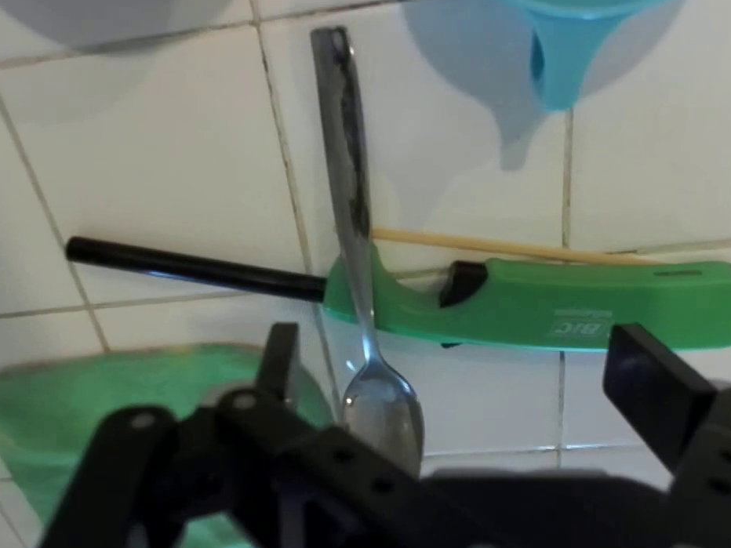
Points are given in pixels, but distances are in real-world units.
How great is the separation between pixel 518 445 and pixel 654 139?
0.542 feet

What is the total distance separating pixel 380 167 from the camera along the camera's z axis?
235mm

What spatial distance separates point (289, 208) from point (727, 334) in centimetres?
18.7

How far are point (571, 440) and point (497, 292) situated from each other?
0.370ft

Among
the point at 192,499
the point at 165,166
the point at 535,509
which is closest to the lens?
the point at 535,509

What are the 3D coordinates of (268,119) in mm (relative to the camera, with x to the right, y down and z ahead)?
(-39, -61, 228)

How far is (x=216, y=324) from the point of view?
0.906 ft

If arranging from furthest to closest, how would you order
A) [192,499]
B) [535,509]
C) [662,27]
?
[662,27]
[192,499]
[535,509]

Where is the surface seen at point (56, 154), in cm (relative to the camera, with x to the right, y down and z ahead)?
(-13.0, -5.1, 23.9)

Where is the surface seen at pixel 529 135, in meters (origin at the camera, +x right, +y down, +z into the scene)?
(0.064, -0.054, 0.226)

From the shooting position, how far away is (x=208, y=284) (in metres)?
0.253

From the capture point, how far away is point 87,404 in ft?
0.985

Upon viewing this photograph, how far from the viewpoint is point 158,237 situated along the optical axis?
25.5 centimetres

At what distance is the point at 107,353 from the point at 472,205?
19.4 centimetres

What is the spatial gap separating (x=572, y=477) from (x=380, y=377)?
168 millimetres

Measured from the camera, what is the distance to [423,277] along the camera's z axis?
258 mm

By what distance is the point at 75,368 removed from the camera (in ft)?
0.952

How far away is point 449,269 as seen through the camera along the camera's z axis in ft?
0.839

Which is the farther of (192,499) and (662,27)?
(662,27)

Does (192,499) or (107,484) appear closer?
(107,484)

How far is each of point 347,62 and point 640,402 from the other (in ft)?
0.491

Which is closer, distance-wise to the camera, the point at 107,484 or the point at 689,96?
the point at 107,484

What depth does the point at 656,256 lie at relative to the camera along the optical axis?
0.250 metres
